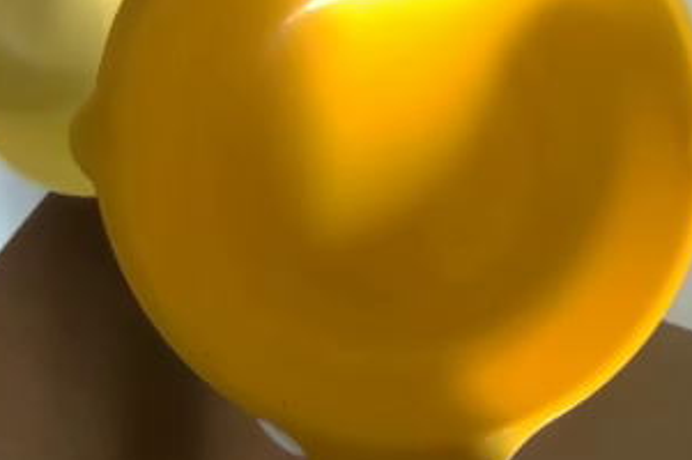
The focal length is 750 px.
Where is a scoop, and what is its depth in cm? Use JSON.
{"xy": [401, 169], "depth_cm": 10.0}
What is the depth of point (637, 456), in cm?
91.8
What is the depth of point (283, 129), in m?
0.098
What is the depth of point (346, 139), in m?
0.100
